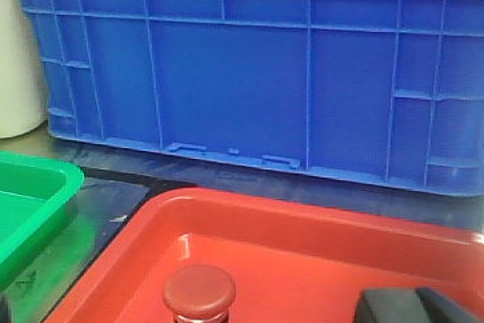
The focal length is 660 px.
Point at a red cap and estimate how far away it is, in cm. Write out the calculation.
Location: (199, 290)
Edge pixels: (168, 280), (227, 310)
Span in the image = √((227 − 168)² + (310 − 280)²) = 66 px
Actual span ≈ 3.4 cm
Depth = focal length × actual span ÷ span in the image = 660 × 3.4 ÷ 66 = 34.0 cm
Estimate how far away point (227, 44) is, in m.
0.530
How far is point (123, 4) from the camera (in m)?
0.551
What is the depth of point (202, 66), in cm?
55.1
